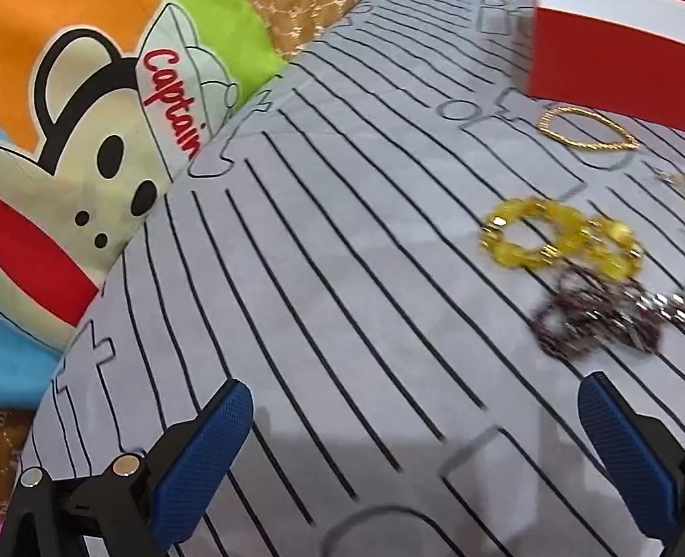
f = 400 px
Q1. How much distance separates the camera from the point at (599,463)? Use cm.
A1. 11.0

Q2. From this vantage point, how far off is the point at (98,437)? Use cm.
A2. 15.1

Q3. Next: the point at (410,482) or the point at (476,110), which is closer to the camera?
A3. point at (410,482)

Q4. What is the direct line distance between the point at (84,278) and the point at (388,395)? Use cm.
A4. 18.9

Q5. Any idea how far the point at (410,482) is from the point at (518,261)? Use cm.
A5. 10.2

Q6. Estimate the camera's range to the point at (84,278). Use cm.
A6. 20.5

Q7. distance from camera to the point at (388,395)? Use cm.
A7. 14.4

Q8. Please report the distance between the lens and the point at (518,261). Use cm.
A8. 16.1

